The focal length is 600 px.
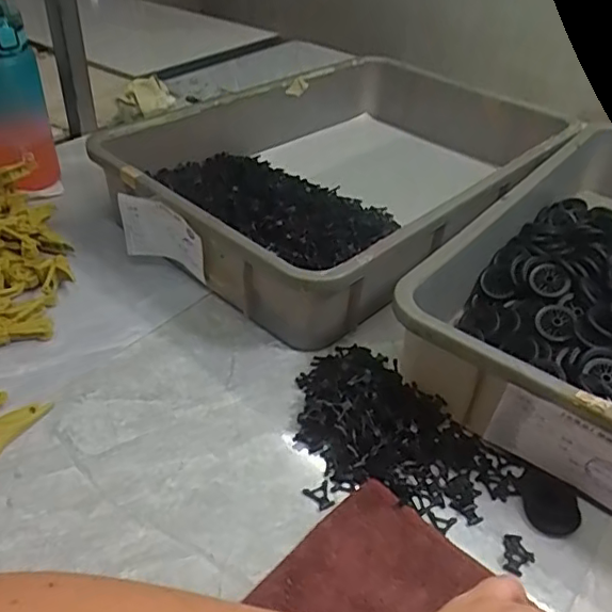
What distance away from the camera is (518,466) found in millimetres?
467

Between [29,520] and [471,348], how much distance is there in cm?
32.9

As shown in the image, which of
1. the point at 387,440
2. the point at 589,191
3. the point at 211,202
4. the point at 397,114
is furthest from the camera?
the point at 397,114

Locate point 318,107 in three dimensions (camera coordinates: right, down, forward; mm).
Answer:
(19, -303, 916)

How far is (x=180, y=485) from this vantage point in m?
0.441

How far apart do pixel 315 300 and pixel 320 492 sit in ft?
0.508

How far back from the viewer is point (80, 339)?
0.556 meters

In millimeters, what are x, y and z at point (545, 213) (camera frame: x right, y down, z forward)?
(276, -107, 696)

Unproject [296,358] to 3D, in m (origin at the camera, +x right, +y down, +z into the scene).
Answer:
(-0.008, 0.048, 0.548)

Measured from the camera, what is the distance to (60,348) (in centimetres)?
54.6

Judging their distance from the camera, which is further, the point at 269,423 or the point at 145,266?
the point at 145,266

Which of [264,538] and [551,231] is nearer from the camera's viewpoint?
[264,538]

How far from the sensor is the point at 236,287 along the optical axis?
1.892 ft

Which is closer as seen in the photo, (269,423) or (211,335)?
(269,423)

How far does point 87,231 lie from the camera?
71.9cm

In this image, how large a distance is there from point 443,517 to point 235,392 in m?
0.195

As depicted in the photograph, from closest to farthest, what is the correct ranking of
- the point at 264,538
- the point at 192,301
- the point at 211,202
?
the point at 264,538
the point at 192,301
the point at 211,202

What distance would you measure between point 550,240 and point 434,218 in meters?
0.140

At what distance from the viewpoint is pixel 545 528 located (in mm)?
427

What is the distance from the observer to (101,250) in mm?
677

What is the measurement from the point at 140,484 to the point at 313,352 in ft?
0.636

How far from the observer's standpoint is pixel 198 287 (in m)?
0.627

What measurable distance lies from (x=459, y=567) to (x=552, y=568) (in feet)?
0.225
